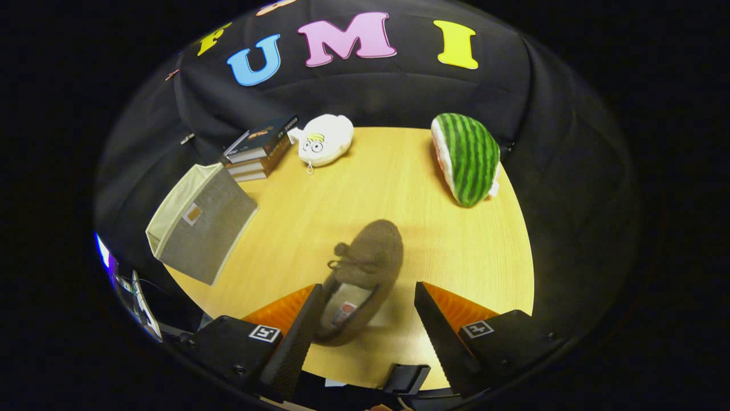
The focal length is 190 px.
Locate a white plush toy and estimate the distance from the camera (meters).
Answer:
[325,140], 0.443 meters

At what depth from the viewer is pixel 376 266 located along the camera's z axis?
227mm

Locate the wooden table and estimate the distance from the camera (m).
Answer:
[456, 240], 0.300 m

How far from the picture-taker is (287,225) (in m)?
0.386

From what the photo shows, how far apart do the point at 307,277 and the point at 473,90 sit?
2.867ft

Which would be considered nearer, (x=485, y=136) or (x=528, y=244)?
(x=528, y=244)

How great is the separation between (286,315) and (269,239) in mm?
328

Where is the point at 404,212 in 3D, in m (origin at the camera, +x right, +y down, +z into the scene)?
(0.067, 0.000, 0.358)

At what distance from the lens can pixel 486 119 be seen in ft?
1.925

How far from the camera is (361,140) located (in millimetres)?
560

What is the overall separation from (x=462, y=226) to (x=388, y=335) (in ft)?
0.814

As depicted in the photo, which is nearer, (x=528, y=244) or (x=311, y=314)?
(x=311, y=314)

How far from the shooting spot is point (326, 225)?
0.369 metres

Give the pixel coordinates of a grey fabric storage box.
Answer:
[202,228]

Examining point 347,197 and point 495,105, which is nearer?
point 347,197

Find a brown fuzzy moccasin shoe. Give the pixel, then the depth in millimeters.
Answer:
(363, 274), 218 millimeters

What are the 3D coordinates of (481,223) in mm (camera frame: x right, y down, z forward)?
(211, 23, 308)

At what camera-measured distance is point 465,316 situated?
0.082 metres

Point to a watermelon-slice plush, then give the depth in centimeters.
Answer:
(466, 157), 29.9 centimeters

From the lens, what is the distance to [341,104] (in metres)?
0.644

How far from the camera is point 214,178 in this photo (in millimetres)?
283

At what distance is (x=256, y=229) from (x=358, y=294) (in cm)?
31.8
